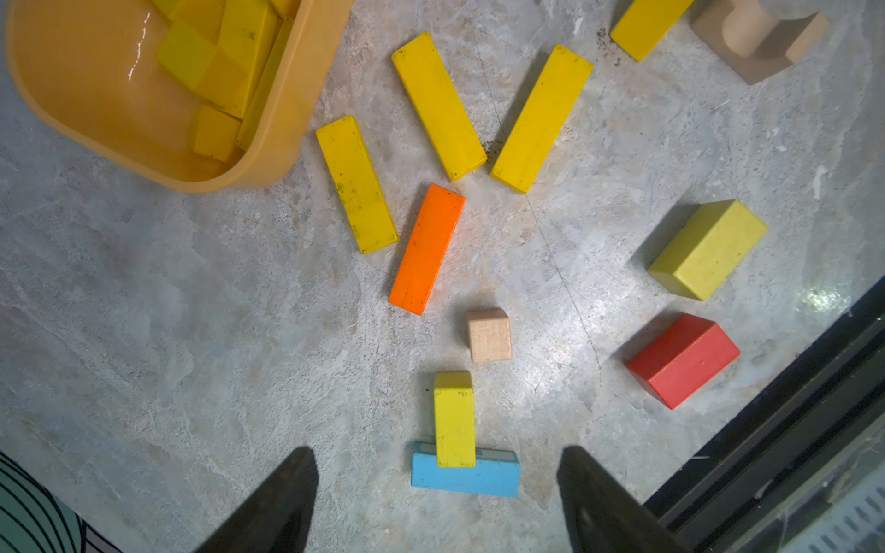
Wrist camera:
Query: I need the length of the orange bar at x=426, y=248. Use millimeters.
Result: roughly 88 millimetres
Query: Tell me how wide the orange bar at x=426, y=248 is. Use millimeters.
Result: roughly 28 millimetres
Query: Camera-to-desk at x=143, y=336 range (millimeters)?
Result: roughly 262 millimetres
Query: Could you work out the distance between the orange bar at x=426, y=248 and the desk at x=143, y=336 (millimeters)?
Result: roughly 252 millimetres
Query: How far into the scene is the orange bar at x=426, y=248, counting from the camera (millimeters)?
Result: roughly 229 millimetres
